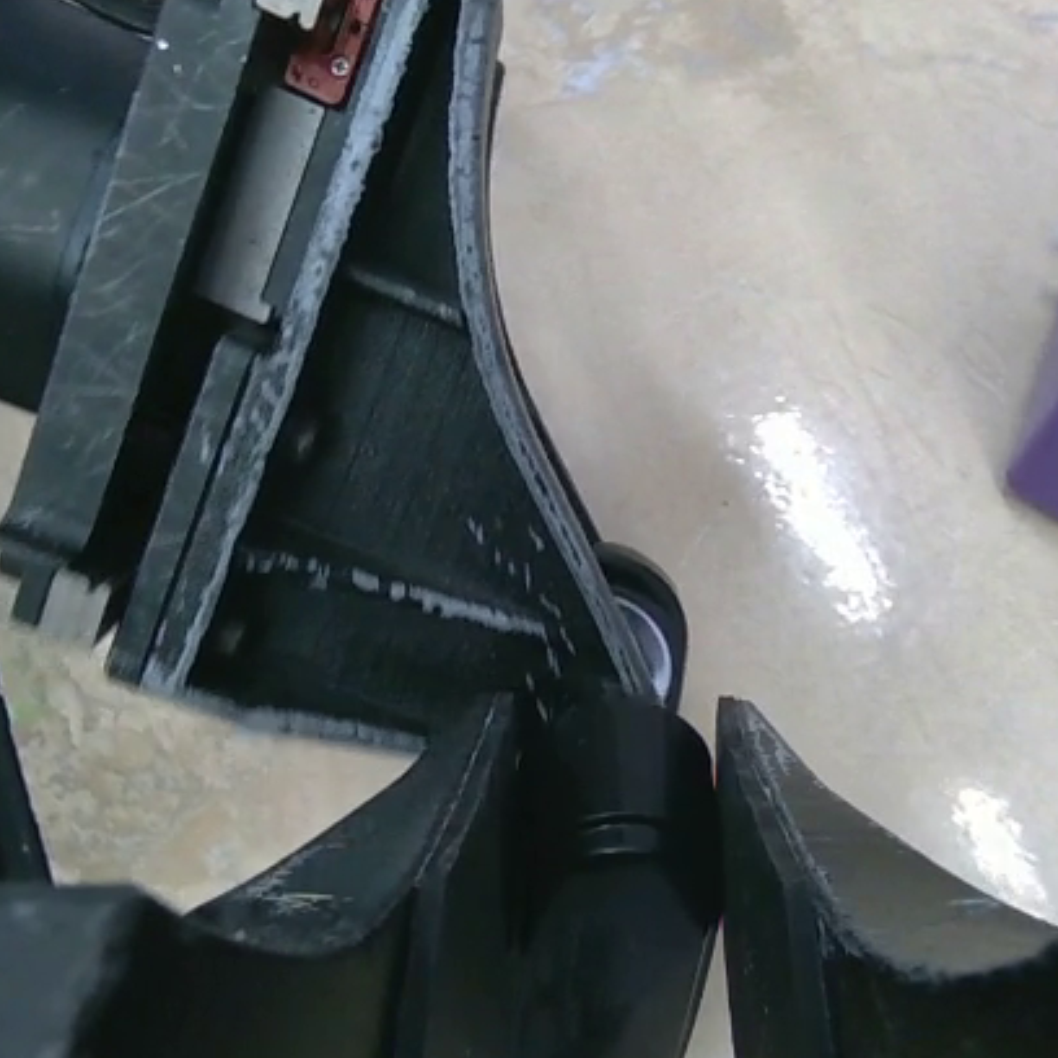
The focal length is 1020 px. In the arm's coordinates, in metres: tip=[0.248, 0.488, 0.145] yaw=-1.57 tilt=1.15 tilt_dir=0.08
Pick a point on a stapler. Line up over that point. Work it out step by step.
Stapler: at (623, 919)
Where the gripper would land: (620, 722)
Error right in the picture ≈ 0.005 m
Error up in the picture ≈ -0.027 m
Picture right, in the arm's axes = (cos(yaw), sin(yaw)) = (cos(-1.57), sin(-1.57)) = (0.001, -1.000)
Picture up, in the arm's axes = (-sin(yaw), cos(yaw)) = (1.000, 0.001)
Move = error right × picture right + error up × picture up = 0.005 × (0.001, -1.000) + (-0.027) × (1.000, 0.001) = (-0.027, -0.005) m
Goal = tip + move = (0.248, 0.488) + (-0.027, -0.005) = (0.221, 0.483) m
Length of the move = √((-0.027)² + (-0.005)²) = 0.027 m
Lined up before moving (within 0.02 m)? 0.027 ≥ 0.02, so no
